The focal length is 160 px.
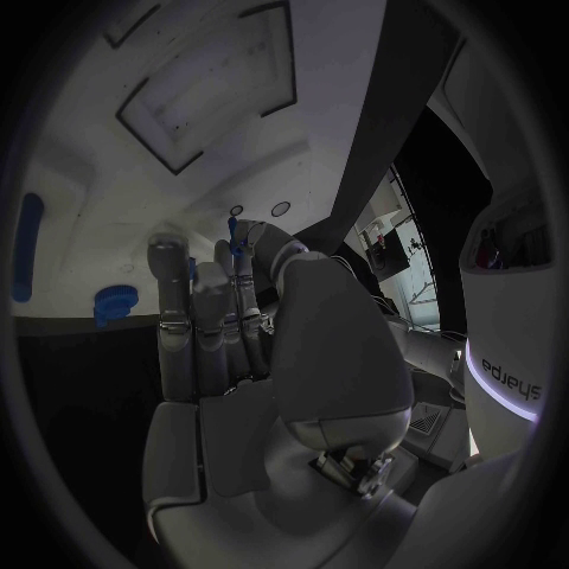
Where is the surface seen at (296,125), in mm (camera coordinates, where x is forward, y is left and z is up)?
(85, -11, 84)

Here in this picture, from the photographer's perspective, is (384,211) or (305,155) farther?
(384,211)

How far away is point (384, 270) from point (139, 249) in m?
1.877

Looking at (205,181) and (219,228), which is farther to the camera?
(219,228)

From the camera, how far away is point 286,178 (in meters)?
0.126

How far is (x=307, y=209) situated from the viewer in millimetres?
194

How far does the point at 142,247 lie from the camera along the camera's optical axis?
10.9 cm

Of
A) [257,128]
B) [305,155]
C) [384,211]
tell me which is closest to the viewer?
[257,128]

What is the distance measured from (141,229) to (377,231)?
1.832m

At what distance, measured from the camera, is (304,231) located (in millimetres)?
277

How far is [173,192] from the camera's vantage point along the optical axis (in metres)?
0.089

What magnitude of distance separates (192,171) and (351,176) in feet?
0.577

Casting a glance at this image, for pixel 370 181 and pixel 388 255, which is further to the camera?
pixel 388 255

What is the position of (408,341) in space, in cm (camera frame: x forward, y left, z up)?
(40.2, -40.8, -14.7)

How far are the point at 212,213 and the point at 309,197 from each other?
0.366ft

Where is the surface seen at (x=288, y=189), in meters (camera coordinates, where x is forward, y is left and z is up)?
(0.141, -0.008, 0.072)

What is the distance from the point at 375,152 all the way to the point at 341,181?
51 mm

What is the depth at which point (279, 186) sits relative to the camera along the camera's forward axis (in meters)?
0.132

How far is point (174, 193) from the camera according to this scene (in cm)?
9.0

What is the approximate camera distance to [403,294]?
2.955m

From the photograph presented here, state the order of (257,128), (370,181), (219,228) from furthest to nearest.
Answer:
(370,181)
(219,228)
(257,128)

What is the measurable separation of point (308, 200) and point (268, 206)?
0.057 metres

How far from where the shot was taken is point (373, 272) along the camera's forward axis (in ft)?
5.191
